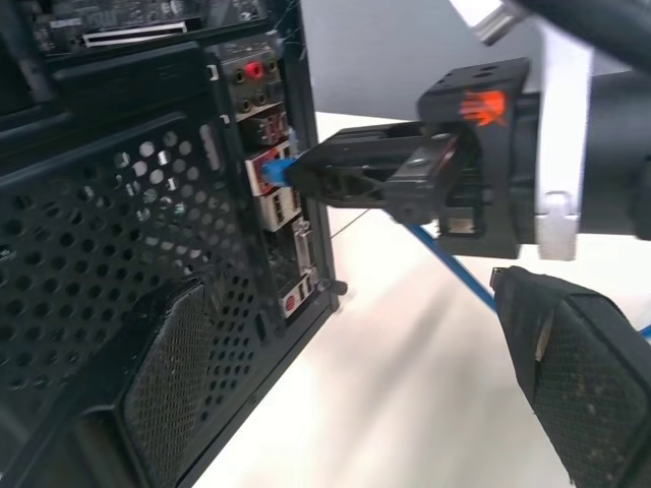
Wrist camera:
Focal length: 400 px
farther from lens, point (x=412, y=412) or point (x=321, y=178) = Point (x=412, y=412).
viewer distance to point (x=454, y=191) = 13.4 centimeters.
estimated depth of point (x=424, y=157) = 11.1 centimeters.
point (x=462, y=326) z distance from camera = 26.4 centimeters.
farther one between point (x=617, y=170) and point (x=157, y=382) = Point (x=617, y=170).
